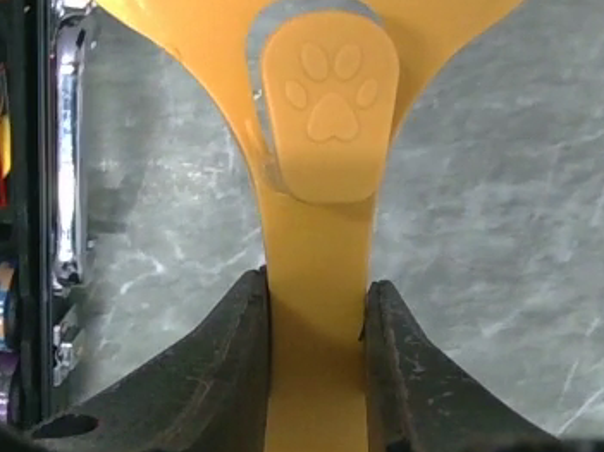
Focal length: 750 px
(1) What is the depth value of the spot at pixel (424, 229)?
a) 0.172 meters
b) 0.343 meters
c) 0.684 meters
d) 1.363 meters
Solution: b
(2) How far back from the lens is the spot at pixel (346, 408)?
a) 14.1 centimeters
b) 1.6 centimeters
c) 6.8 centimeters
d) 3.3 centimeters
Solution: a
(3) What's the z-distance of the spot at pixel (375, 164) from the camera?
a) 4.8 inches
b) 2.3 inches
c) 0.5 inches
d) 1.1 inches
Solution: a
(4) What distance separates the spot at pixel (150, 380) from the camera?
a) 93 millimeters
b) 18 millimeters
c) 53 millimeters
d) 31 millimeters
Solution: a
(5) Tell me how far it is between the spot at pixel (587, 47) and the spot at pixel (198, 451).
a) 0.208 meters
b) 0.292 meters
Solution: b
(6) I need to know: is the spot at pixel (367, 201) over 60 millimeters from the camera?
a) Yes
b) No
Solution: a
